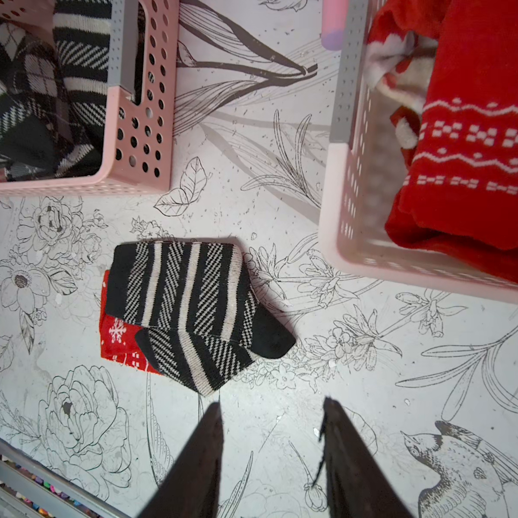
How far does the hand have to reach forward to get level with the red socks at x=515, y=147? 8.8 centimetres
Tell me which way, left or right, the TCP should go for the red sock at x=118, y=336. left
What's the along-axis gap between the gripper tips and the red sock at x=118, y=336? 16.1 centimetres
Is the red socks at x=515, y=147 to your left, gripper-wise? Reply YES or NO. NO
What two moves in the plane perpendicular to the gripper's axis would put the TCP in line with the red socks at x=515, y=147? 11.8 centimetres to the right; 6.8 centimetres up
